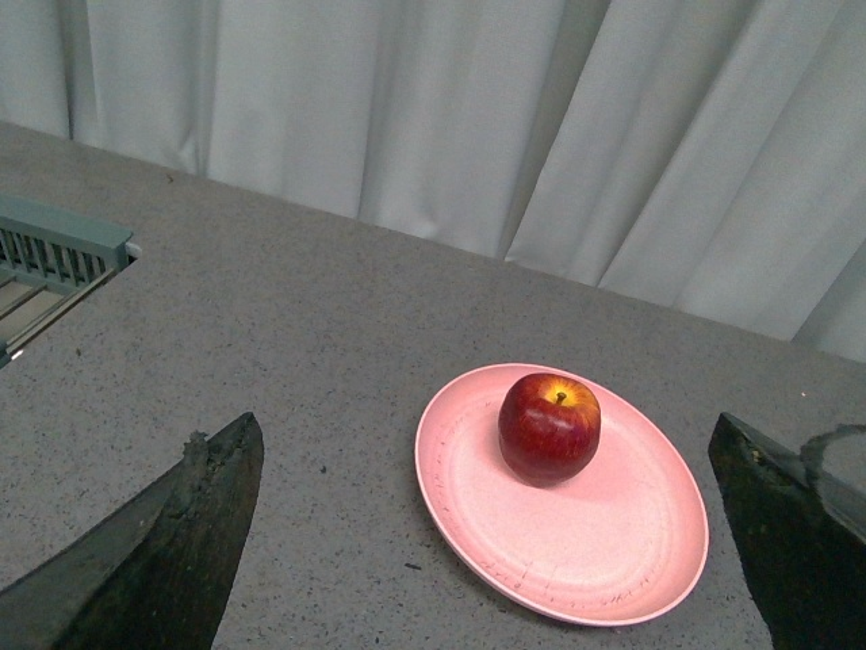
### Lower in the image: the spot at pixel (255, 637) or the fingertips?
The spot at pixel (255, 637)

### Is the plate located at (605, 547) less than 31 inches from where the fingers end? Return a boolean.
True

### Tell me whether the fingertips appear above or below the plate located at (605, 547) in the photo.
Above

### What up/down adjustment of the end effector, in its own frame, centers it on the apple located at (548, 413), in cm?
Down by 17.3 centimeters

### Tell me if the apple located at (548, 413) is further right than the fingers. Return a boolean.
True

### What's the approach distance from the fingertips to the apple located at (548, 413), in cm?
22.2 centimeters

